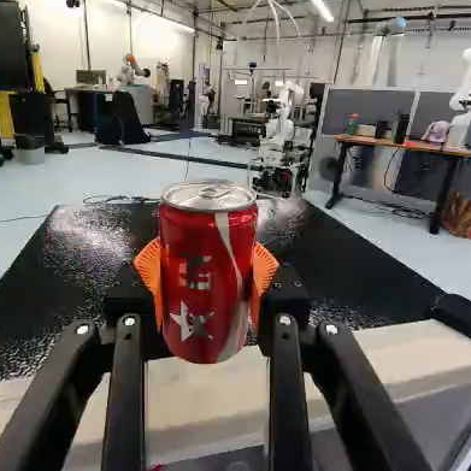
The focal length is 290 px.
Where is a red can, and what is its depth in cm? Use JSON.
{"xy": [196, 259], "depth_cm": 14.4}
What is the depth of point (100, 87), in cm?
613.6
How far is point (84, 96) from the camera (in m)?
6.59
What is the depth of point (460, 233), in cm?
248.8
